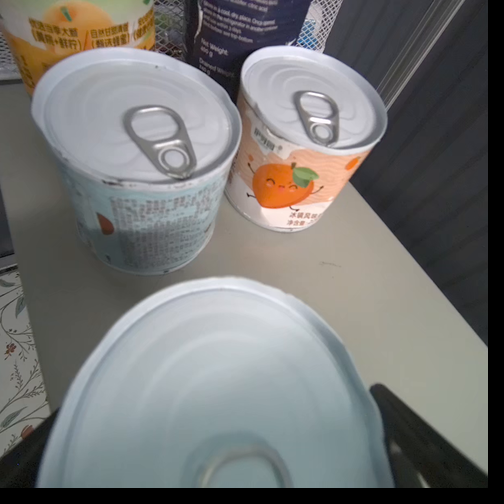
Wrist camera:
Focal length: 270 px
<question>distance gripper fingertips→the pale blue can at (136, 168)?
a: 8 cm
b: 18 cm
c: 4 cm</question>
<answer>a</answer>
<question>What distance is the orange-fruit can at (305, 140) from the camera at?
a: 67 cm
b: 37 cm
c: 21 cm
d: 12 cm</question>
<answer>d</answer>
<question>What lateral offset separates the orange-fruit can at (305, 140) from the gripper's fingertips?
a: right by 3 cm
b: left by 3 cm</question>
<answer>a</answer>
